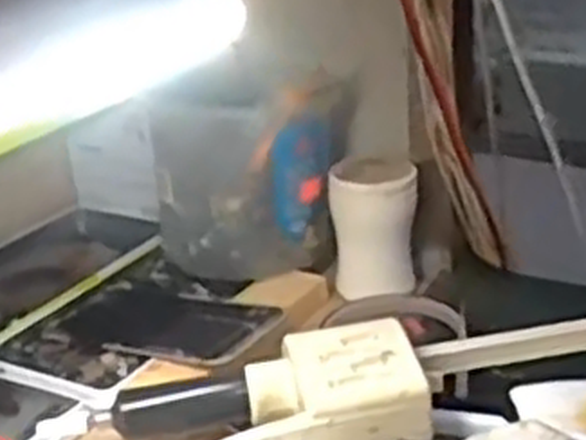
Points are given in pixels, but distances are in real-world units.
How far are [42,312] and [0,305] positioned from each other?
46 millimetres

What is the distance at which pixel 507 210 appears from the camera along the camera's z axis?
1444mm

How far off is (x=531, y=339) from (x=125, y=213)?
35.7cm

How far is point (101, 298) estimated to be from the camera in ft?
2.293

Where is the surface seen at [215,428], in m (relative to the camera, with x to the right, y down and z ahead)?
(-0.039, 0.105, 0.553)

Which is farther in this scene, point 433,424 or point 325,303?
point 325,303

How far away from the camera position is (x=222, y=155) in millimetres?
671

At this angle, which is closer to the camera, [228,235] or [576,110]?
[228,235]

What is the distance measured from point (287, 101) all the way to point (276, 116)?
1.2cm

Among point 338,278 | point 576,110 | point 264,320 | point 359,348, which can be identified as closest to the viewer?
point 359,348

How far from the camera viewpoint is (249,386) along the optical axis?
545mm

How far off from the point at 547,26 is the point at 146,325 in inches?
35.64

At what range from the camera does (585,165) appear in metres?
1.319

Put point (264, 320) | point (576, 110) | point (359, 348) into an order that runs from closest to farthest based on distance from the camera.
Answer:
point (359, 348), point (264, 320), point (576, 110)

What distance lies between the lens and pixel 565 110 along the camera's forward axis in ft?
4.319

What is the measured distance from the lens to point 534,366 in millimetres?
593

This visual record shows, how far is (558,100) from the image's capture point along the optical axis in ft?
4.405

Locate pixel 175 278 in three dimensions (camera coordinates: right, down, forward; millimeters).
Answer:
(-75, 38, 708)

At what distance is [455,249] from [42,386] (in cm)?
28.0

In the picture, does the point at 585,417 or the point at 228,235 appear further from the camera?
the point at 228,235

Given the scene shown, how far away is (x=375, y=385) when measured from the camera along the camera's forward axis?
517mm

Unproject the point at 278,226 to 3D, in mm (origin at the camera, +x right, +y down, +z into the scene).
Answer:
(-9, 4, 689)

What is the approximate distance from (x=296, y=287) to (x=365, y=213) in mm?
67
